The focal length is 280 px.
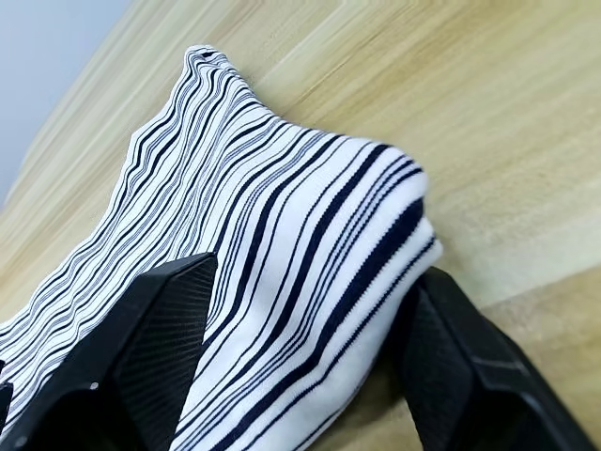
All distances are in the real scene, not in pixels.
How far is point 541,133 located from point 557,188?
0.052ft

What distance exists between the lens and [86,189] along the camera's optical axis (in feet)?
0.910

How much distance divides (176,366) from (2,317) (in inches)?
14.92

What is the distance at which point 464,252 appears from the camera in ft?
0.242

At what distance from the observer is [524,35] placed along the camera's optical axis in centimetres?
8.3

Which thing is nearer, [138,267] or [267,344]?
[267,344]

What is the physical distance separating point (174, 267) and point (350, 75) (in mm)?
107

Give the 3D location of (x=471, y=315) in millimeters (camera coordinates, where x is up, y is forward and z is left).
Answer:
(-16, 62, -37)

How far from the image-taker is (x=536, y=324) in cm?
6.3

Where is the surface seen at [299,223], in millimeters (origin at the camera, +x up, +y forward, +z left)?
(6, 100, 1)

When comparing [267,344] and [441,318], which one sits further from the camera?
[267,344]

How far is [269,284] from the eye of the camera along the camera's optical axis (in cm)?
10.5

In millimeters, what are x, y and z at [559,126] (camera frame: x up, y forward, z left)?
(28, 70, -64)

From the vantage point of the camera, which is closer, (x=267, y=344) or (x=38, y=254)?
(x=267, y=344)

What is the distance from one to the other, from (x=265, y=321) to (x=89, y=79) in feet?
1.726

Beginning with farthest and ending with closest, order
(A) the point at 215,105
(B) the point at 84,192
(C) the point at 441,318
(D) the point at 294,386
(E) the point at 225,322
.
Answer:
(B) the point at 84,192 → (A) the point at 215,105 → (E) the point at 225,322 → (D) the point at 294,386 → (C) the point at 441,318

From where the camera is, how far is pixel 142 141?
0.735 ft

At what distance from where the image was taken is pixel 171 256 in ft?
0.525

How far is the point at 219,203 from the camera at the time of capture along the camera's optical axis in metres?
0.141

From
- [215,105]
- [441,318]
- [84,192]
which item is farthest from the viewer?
[84,192]

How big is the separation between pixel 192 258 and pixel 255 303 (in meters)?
0.031

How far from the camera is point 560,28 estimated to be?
0.258 ft
